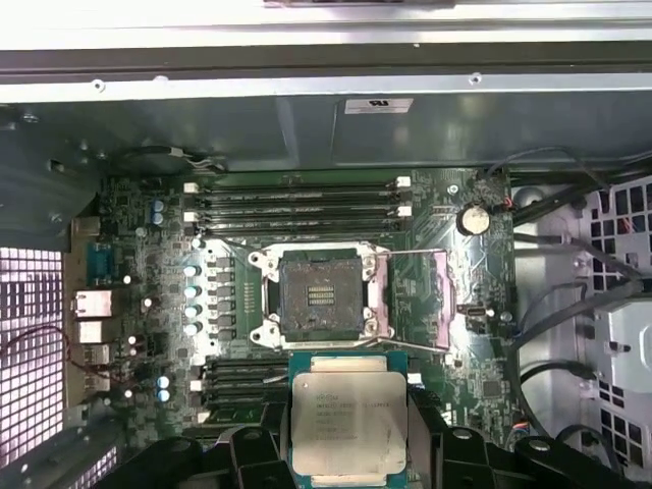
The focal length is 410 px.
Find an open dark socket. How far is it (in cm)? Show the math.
Position in the image: (319, 295)
Edge pixels: (261, 297), (389, 292)
Size in pixels = sqrt((389 - 261)**2 + (297 - 292)**2) = 128 px
Real size ~ 9.1 cm
Distance from the camera = focal length * real size / size in pixels = 410 * 9.1 / 128 = 29.1 cm
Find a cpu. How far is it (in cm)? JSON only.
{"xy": [346, 418], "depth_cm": 15.1}
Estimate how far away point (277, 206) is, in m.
0.294
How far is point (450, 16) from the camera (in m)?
0.147
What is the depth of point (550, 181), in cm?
31.4
